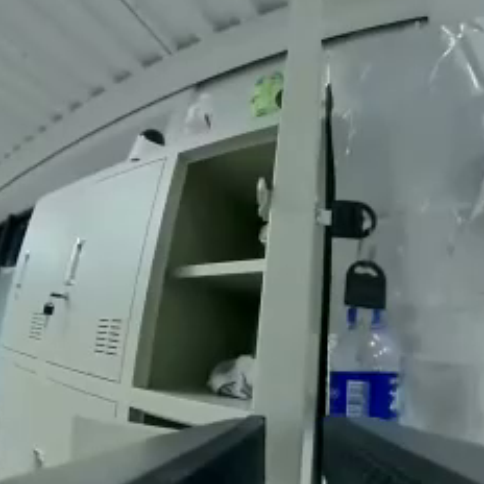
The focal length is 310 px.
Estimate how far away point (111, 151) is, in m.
1.739
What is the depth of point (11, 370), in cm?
60.9
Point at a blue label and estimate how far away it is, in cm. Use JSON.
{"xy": [355, 391], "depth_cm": 24.6}
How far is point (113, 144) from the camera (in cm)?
168.7
